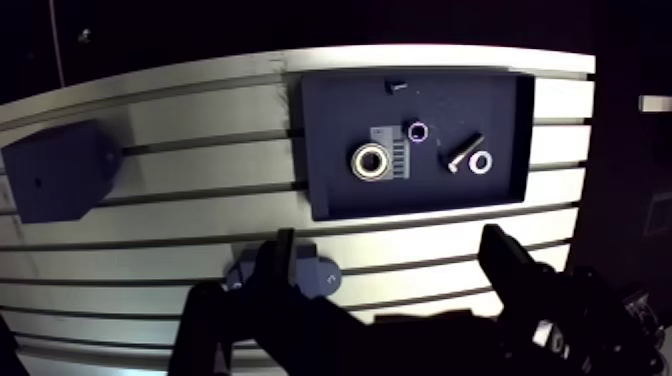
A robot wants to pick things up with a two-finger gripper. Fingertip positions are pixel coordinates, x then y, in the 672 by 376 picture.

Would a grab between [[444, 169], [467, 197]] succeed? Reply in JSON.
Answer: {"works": false, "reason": "finger_hits_object"}

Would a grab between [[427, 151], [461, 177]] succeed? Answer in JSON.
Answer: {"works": true}

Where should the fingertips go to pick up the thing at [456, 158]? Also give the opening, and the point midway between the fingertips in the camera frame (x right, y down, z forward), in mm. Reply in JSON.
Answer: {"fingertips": [[446, 134], [467, 174]], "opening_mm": 47, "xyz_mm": [126, -34, 340]}

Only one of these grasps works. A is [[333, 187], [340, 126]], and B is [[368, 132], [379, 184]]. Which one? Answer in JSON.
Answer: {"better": "B", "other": "misses"}

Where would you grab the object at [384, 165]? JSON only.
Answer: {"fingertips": [[343, 176], [396, 143]]}

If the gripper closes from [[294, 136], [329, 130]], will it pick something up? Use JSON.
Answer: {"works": true}

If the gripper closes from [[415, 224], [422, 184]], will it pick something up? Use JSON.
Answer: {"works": true}

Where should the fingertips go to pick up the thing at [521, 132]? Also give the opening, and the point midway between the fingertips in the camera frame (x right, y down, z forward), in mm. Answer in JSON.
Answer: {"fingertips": [[421, 216], [422, 192]], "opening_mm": 25, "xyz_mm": [95, 12, 355]}

